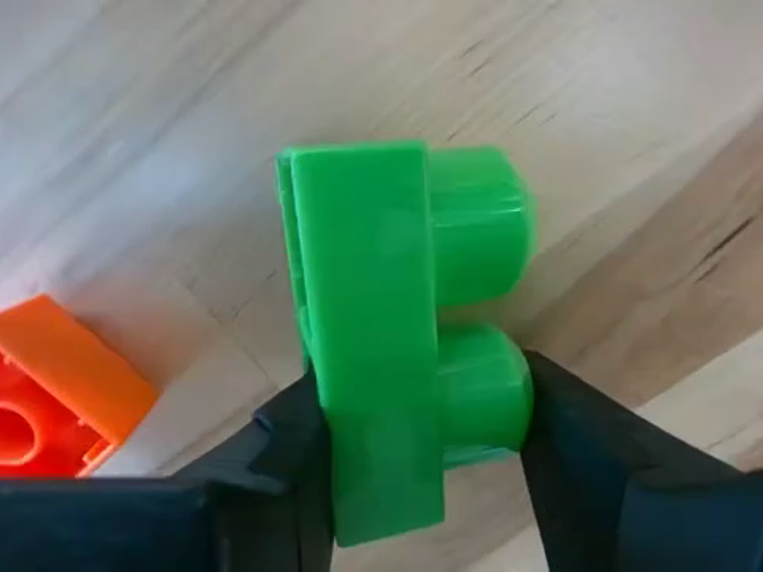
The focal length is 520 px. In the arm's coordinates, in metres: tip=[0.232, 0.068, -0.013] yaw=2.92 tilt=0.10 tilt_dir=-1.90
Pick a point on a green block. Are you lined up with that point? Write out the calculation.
Green block: pixel (388, 336)
Where the gripper would land: (431, 380)
Offset right in the picture ≈ -0.009 m
Offset up in the picture ≈ 0.019 m
Picture right, in the arm's axes = (cos(yaw), sin(yaw)) = (cos(2.92), sin(2.92)) = (-0.976, 0.220)
Picture up, in the arm's axes = (-sin(yaw), cos(yaw)) = (-0.220, -0.976)
Move = offset right × picture right + offset up × picture up = -0.009 × (-0.976, 0.220) + 0.019 × (-0.220, -0.976) = (0.005, -0.021) m
Target = tip + move = (0.232, 0.068) + (0.005, -0.021) = (0.237, 0.047) m
Distance to move = √(0.005² + (-0.021)²) = 0.022 m
Lined up (within 0.02 m)? 0.022 ≥ 0.02, so no
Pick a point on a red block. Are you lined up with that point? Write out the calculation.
Red block: pixel (7, 399)
Where the gripper would land: (431, 380)
Offset right in the picture ≈ -0.079 m
Offset up in the picture ≈ 0.004 m
Picture right, in the arm's axes = (cos(yaw), sin(yaw)) = (cos(2.92), sin(2.92)) = (-0.976, 0.220)
Picture up, in the arm's axes = (-sin(yaw), cos(yaw)) = (-0.220, -0.976)
Move = offset right × picture right + offset up × picture up = -0.079 × (-0.976, 0.220) + 0.004 × (-0.220, -0.976) = (0.076, -0.021) m
Target = tip + move = (0.232, 0.068) + (0.076, -0.021) = (0.308, 0.047) m
Distance to move = √(0.076² + (-0.021)²) = 0.079 m
Lined up (within 0.02 m)? 0.079 ≥ 0.02, so no
